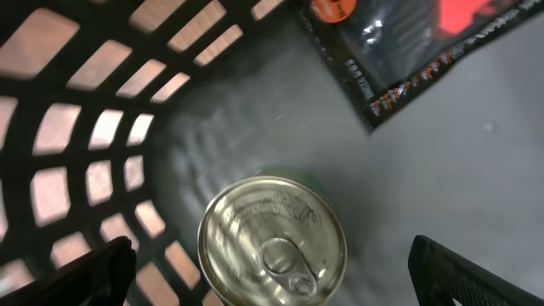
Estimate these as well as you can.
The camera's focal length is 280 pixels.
<question>How far into the scene is the pull-tab tin can, counting from the camera, in millimetres? Tell me briefly.</question>
<answer>Approximately 133 mm.</answer>
<question>Determine whether the gripper is lined up with the pull-tab tin can to a tolerance of 40 mm.</question>
<answer>Yes.</answer>
